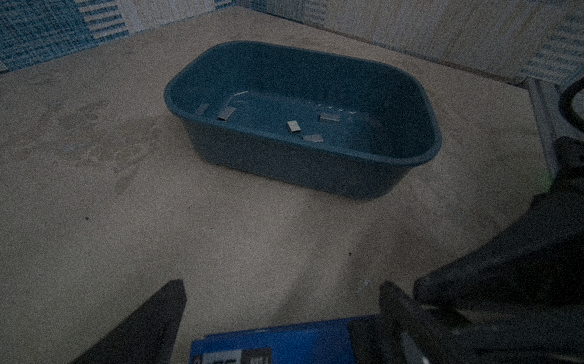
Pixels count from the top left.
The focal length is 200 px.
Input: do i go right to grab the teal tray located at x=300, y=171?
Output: yes
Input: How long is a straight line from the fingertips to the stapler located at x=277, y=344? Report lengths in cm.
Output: My estimate: 2.8 cm.
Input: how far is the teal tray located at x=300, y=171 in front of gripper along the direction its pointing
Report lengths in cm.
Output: Approximately 10.4 cm.
